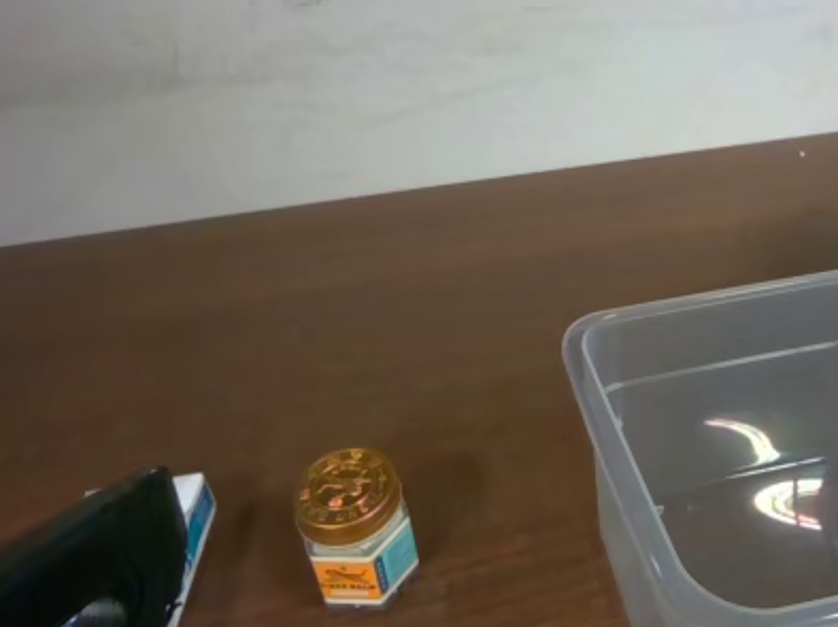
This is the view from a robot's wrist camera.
**Question:** Question for the scene: gripper goes 3 in ahead in its facing direction — is the small gold-lidded jar seen at 354,521 still beyond it?
**Answer:** yes

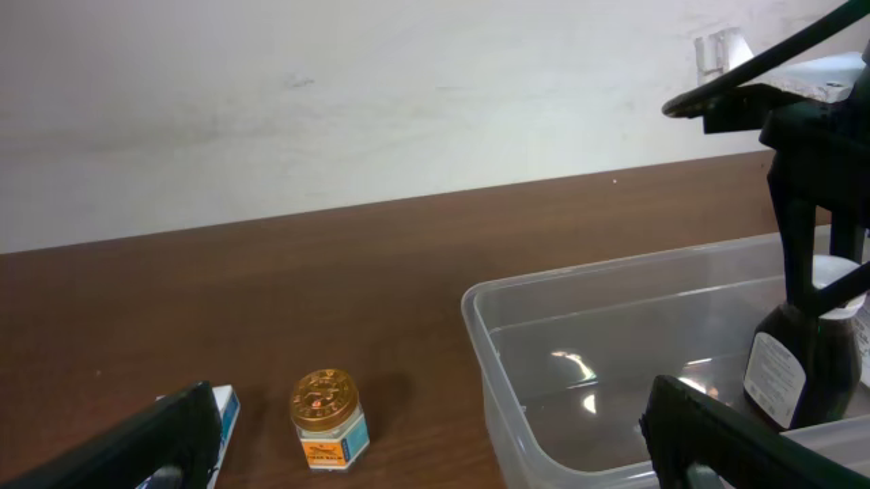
**Question:** Question for the scene: gripper goes 2 in ahead in its facing direction — is the small gold-lidded jar seen at 328,416 still beyond it?
**Answer:** yes

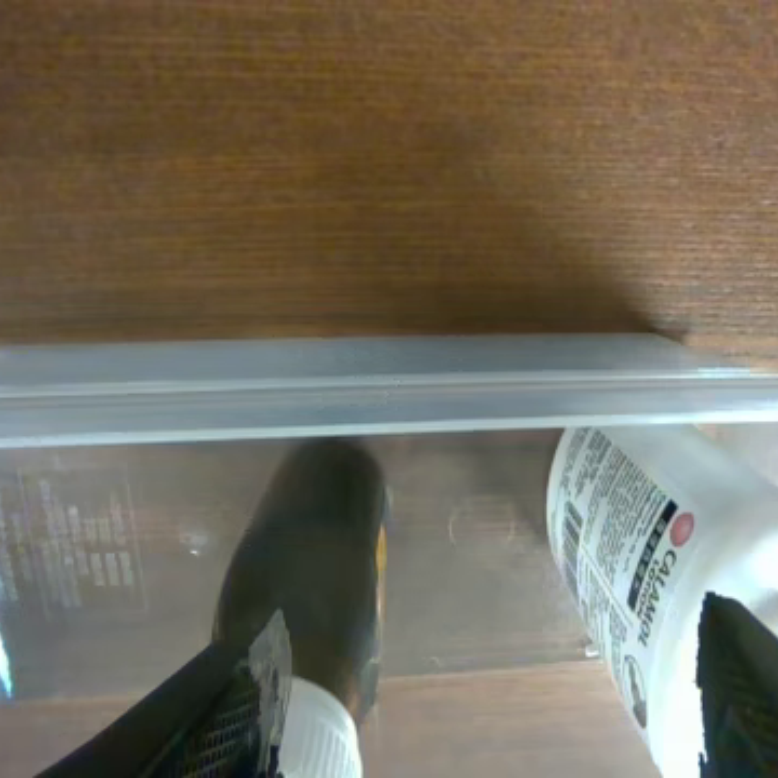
**Question:** Question for the scene: gripper goes 2 in ahead in its facing direction — is the white bottle seen at 677,528 still beyond it?
**Answer:** no

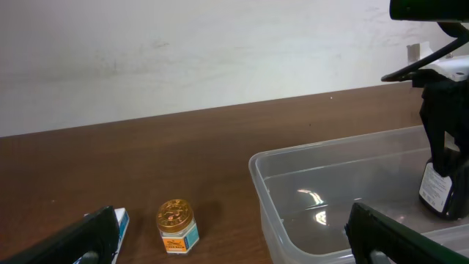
**Question:** Question for the scene: gripper goes 2 in ahead in its facing direction — is the small gold-lidded jar seen at 176,224 still beyond it?
**Answer:** yes

